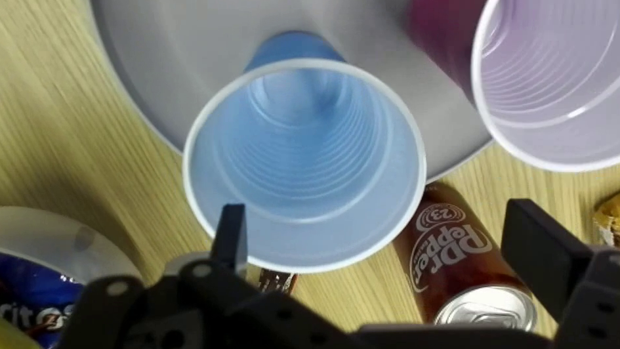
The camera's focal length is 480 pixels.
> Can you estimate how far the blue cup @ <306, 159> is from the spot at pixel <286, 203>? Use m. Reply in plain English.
A straight line from the spot at pixel <286, 203> to the blue cup @ <306, 159> would be 0.037 m long.
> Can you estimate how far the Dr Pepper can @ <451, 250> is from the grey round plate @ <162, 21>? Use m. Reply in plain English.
A straight line from the grey round plate @ <162, 21> to the Dr Pepper can @ <451, 250> would be 0.205 m long.
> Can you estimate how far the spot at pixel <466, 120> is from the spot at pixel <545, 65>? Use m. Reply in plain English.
A straight line from the spot at pixel <545, 65> to the spot at pixel <466, 120> would be 0.075 m long.
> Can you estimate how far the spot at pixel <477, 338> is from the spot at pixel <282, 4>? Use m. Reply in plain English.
A straight line from the spot at pixel <282, 4> to the spot at pixel <477, 338> would be 0.218 m long.
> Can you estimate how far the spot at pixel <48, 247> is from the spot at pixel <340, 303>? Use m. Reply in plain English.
A straight line from the spot at pixel <340, 303> to the spot at pixel <48, 247> would be 0.220 m long.
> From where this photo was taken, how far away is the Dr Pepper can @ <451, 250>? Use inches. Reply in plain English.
The Dr Pepper can @ <451, 250> sits 10.5 in from the camera.
